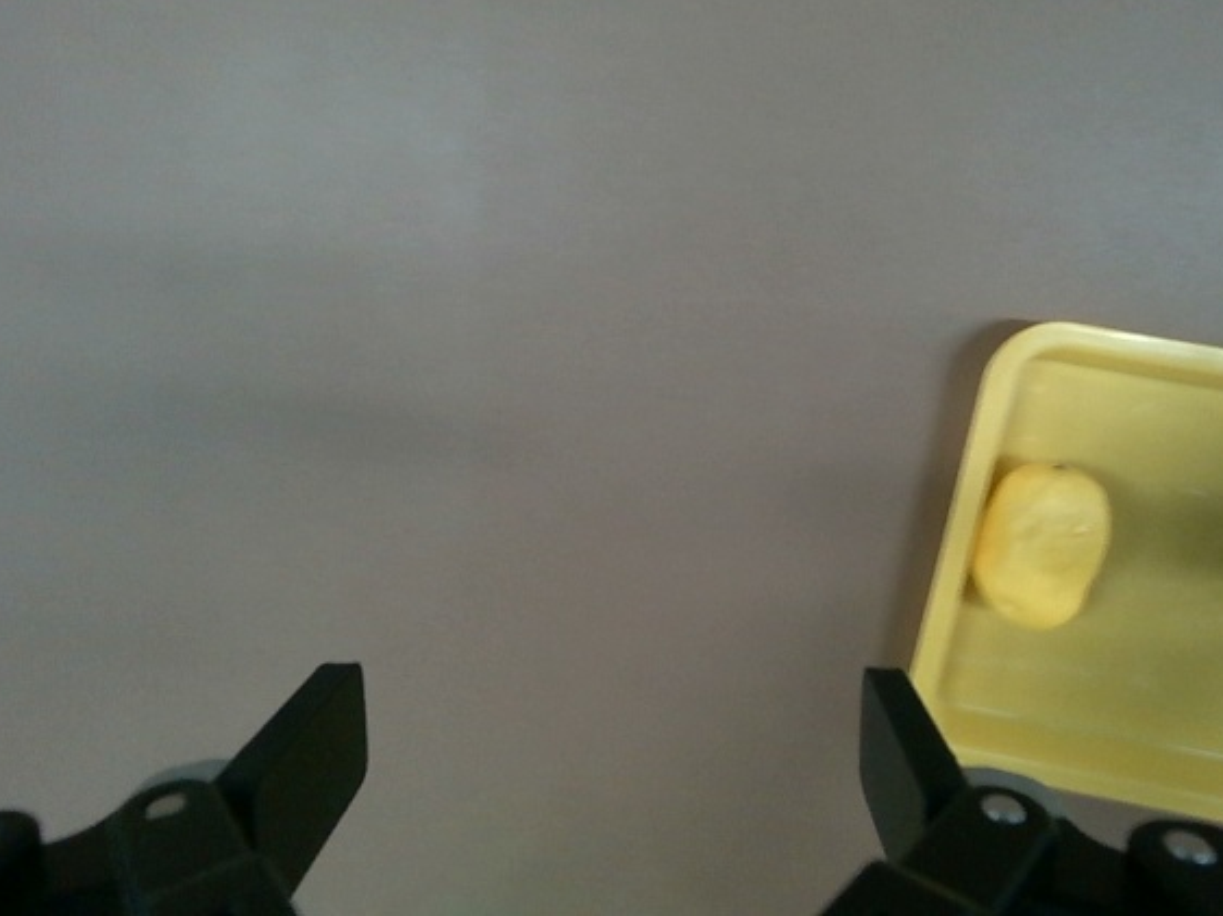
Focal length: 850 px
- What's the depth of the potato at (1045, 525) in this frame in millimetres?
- approximately 432 millimeters
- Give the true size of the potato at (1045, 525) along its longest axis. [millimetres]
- approximately 87 millimeters
